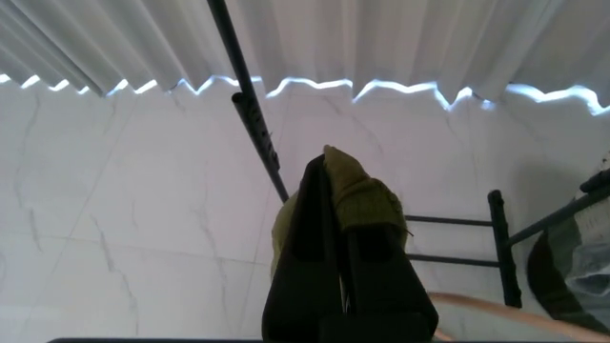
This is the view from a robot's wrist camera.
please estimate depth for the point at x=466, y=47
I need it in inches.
About 45.1 in.
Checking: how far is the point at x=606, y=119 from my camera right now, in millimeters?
About 1277 mm.
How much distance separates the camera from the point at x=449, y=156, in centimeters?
About 126.8 cm.
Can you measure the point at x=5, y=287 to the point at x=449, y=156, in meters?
About 1.867 m.
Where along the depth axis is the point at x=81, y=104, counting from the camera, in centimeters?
About 161.4 cm.
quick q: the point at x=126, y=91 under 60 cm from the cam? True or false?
False.
